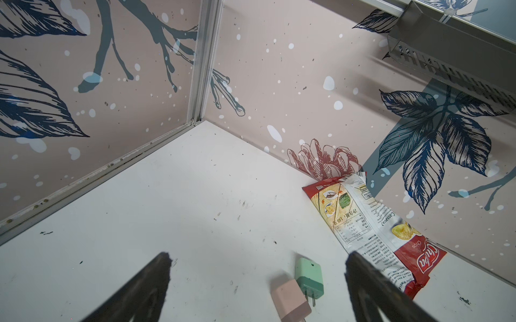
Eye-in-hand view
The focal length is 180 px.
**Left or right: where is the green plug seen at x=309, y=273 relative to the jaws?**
right

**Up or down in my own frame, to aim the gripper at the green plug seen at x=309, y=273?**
down

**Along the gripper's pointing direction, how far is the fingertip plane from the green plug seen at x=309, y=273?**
12.6 centimeters

